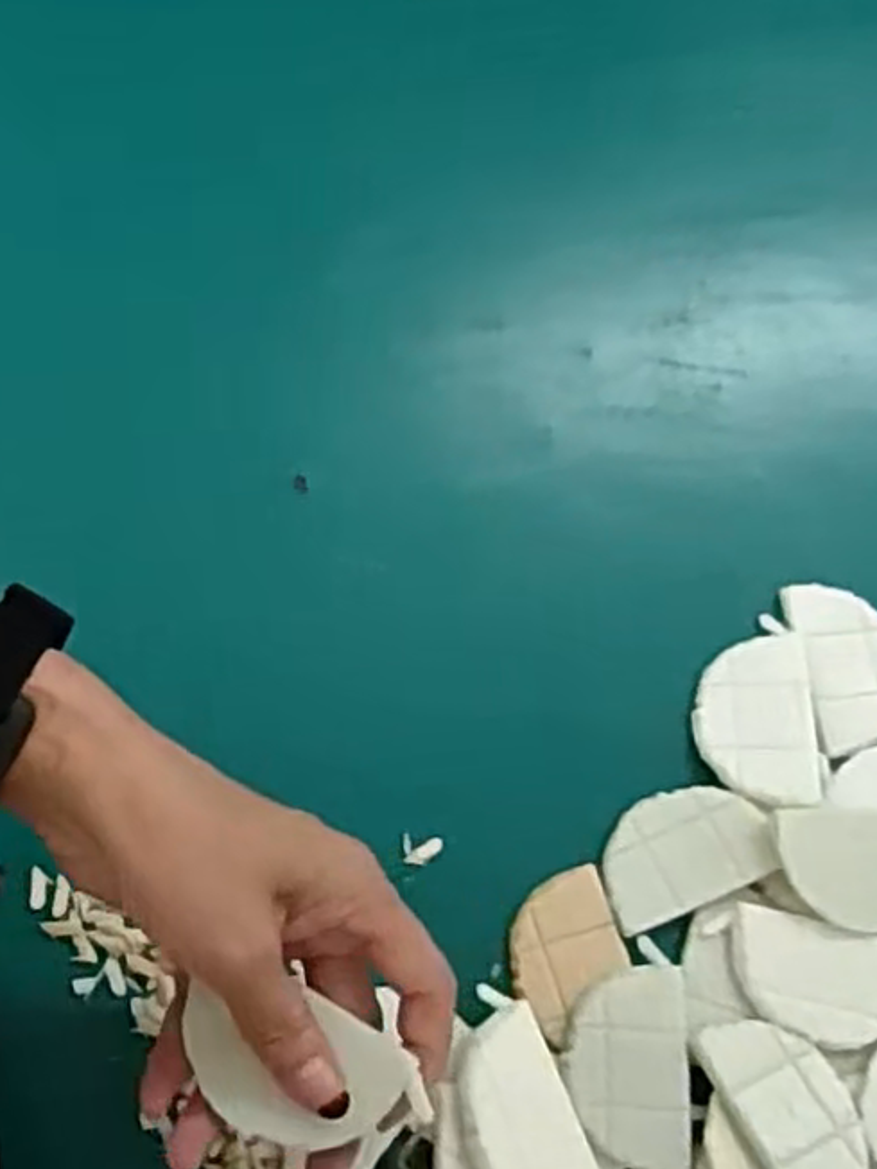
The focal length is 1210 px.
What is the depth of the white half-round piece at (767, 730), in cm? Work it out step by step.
Edges: (772, 633), (772, 807)
True size ~ 6.7 cm
Size in the image = 807 - 633 = 174 px
Distance = focal length * true size / size in the image = 1210 * 6.7 / 174 = 46.6 cm
